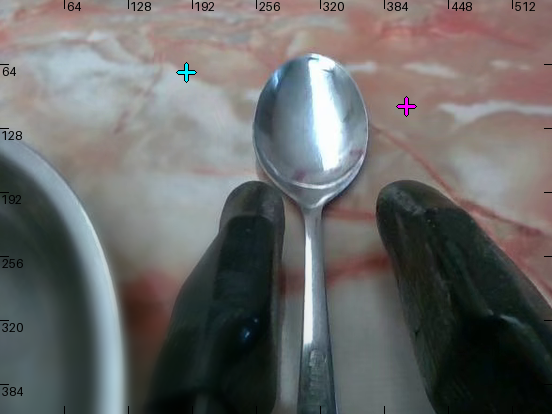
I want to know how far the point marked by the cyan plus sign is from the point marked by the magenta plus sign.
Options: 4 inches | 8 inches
4 inches
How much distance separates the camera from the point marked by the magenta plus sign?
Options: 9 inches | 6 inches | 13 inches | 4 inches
6 inches
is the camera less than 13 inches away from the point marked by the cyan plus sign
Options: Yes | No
Yes
